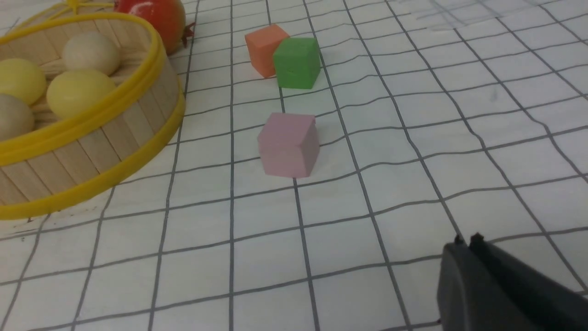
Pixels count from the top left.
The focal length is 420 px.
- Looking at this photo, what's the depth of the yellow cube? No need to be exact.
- not found
- I'd like the distance from the camera to the spot at pixel (55, 293). No need to be exact.
- approximately 0.28 metres
- Report the depth value at the spot at pixel (552, 119). No need to be exact.
- approximately 0.32 metres
